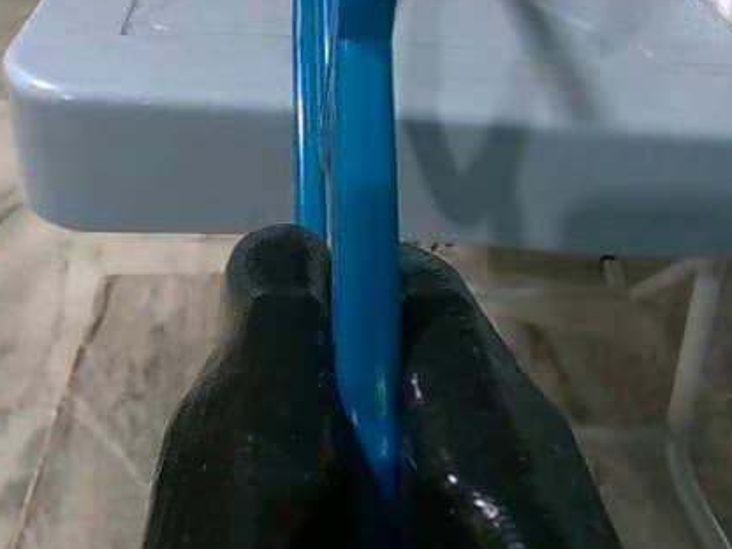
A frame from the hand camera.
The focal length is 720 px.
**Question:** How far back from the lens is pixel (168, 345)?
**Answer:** Maybe 39.5 inches.

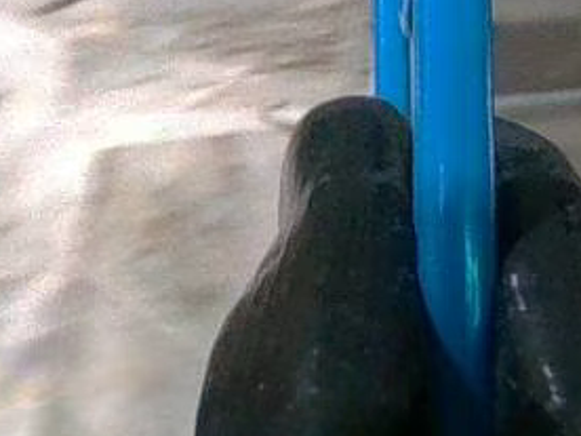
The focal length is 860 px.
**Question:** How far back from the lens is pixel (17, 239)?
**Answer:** Maybe 47.2 inches.

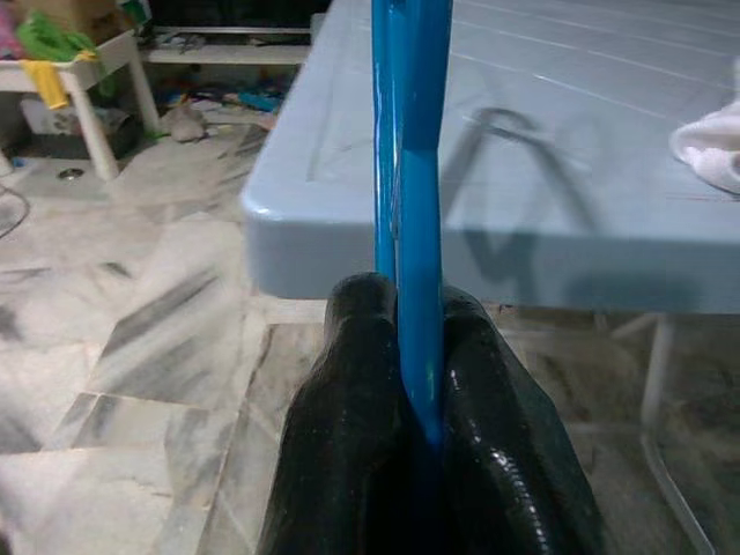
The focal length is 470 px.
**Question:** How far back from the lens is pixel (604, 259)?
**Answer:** Maybe 7.8 inches.

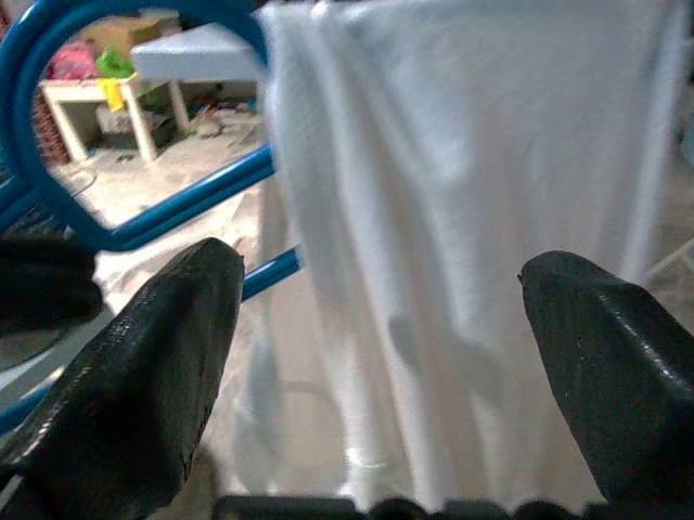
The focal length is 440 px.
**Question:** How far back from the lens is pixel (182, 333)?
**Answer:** Maybe 2.6 inches.

